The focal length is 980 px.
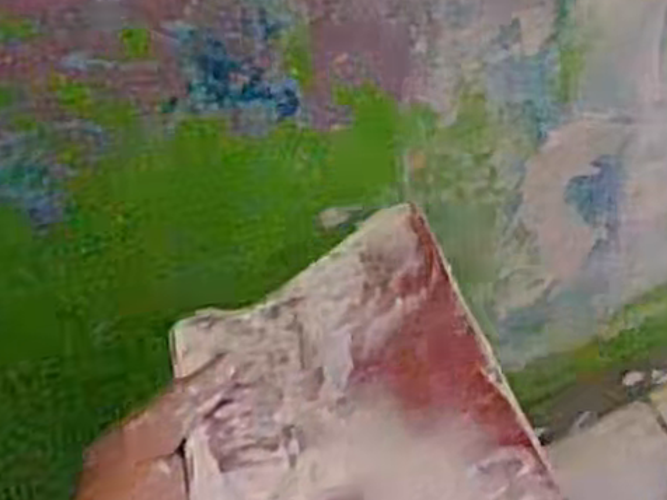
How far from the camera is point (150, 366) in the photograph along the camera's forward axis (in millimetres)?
491

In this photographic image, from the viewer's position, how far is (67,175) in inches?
17.67

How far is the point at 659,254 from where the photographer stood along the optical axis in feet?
2.40

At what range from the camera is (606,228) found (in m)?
0.67

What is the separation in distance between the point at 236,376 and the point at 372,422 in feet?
0.23

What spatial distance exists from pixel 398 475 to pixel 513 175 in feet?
0.79

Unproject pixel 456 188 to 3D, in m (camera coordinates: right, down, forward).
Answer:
(0.071, -0.035, 0.564)

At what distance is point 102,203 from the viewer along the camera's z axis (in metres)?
0.46

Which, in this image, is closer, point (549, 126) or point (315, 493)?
point (315, 493)

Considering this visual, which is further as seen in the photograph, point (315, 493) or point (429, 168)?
point (429, 168)

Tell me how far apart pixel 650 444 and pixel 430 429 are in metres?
0.57

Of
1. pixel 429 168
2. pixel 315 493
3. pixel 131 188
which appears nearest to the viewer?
pixel 315 493

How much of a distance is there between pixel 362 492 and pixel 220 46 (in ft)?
0.63

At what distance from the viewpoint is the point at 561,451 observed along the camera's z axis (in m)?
0.91

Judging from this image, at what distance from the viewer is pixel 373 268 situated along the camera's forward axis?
497mm

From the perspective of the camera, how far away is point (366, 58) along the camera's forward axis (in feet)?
1.53

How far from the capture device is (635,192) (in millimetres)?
653

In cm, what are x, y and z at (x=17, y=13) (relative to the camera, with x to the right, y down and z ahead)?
(-10.9, -8.7, 39.5)

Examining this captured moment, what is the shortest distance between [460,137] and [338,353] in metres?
0.15

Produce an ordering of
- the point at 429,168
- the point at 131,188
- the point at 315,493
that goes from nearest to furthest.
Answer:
the point at 315,493 → the point at 131,188 → the point at 429,168

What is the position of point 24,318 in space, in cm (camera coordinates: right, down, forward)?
(-12.3, 2.8, 46.3)

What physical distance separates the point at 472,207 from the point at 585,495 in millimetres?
414
